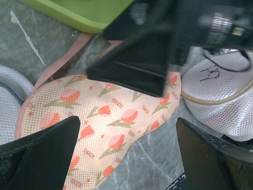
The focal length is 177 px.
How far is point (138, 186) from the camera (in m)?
0.351
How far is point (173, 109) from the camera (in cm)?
35.4
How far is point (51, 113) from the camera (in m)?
0.248
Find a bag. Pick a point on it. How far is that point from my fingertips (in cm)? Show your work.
Where the fingertips would meet: pixel (127, 120), depth ≈ 14.9 cm
Bag: pixel (101, 119), depth ≈ 28.7 cm
Ahead = object depth - fingertip depth = 28.7 - 14.9 = 13.8 cm
Right of the fingertips ≈ -4.8 cm
Down from the fingertips ≈ 1.4 cm
Total distance = √(ahead² + right² + down²) = √(13.8² + (-4.8)² + 1.4²) = 14.7 cm
